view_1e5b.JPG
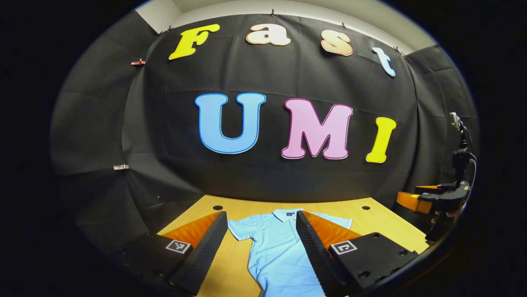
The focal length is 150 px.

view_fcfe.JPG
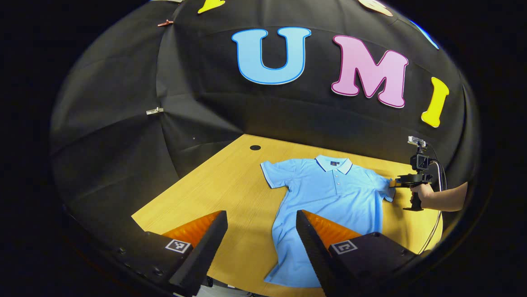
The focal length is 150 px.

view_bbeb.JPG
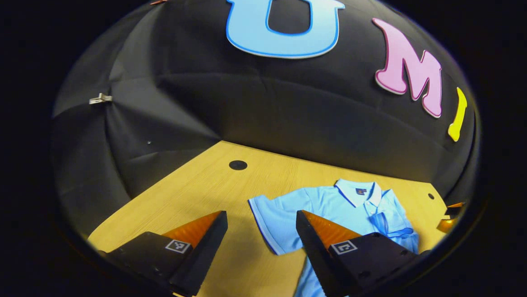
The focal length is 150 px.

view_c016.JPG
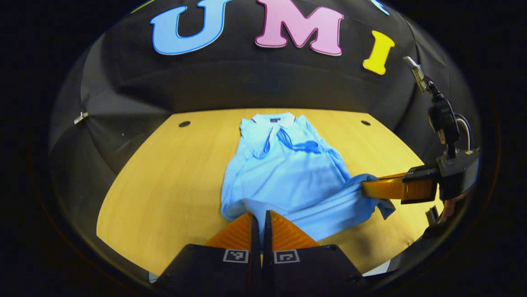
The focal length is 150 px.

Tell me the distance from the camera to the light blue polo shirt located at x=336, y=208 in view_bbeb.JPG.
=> 28.9 centimeters
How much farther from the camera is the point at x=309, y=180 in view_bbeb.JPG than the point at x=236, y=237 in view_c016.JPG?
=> 30.4 centimeters
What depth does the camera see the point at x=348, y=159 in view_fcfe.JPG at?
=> 60.9 centimeters
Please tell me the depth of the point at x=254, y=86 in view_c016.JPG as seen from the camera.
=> 54.5 centimeters
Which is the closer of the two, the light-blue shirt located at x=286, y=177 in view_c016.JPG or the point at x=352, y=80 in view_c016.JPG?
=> The light-blue shirt located at x=286, y=177 in view_c016.JPG
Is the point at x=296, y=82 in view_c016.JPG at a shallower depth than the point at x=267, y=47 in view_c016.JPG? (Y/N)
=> N
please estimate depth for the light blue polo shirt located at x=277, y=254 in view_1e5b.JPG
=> 35.4 centimeters
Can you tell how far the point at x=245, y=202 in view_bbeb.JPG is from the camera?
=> 28.2 centimeters
